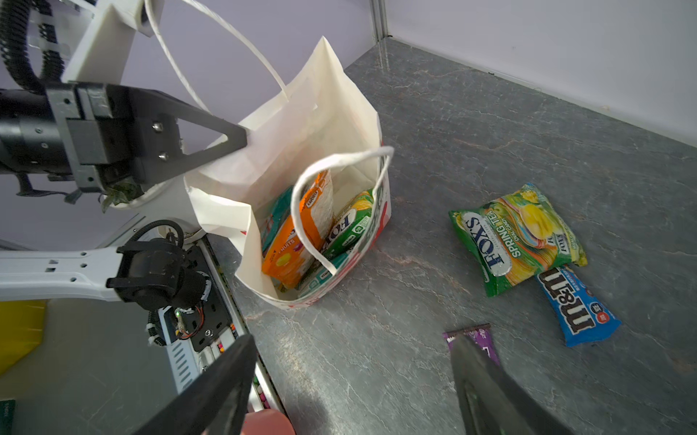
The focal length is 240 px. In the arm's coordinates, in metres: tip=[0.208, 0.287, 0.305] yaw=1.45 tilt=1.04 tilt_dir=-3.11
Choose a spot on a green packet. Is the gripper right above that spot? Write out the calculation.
Green packet: at (519, 239)
Going straight down, the gripper lands at: (402, 365)
Offset right in the image ~ 0.177 m
Offset up in the image ~ 0.137 m
Image right, in the arm's axes = (cos(yaw), sin(yaw)) = (cos(1.45), sin(1.45)) = (0.121, 0.993)
Image up, in the arm's axes = (-sin(yaw), cos(yaw)) = (-0.993, 0.121)
Move = offset right * image right + offset up * image up = 0.177 * (0.121, 0.993) + 0.137 * (-0.993, 0.121) = (-0.115, 0.192) m
New position = tip + move = (0.208, 0.287) + (-0.115, 0.192) = (0.093, 0.479) m
Length of the move = sqrt((-0.115)**2 + 0.192**2) = 0.224 m
Lined up (within 0.02 m)? 0.224 >= 0.02, so no
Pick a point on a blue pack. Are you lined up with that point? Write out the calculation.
Blue pack: at (589, 323)
Going straight down, the gripper lands at: (402, 365)
Offset right in the image ~ 0.228 m
Offset up in the image ~ 0.038 m
Image right, in the arm's axes = (cos(yaw), sin(yaw)) = (cos(1.45), sin(1.45)) = (0.121, 0.993)
Image up, in the arm's axes = (-sin(yaw), cos(yaw)) = (-0.993, 0.121)
Move = offset right * image right + offset up * image up = 0.228 * (0.121, 0.993) + 0.038 * (-0.993, 0.121) = (-0.010, 0.231) m
New position = tip + move = (0.208, 0.287) + (-0.010, 0.231) = (0.198, 0.518) m
Length of the move = sqrt((-0.010)**2 + 0.231**2) = 0.231 m
Lined up (within 0.02 m)? 0.231 >= 0.02, so no
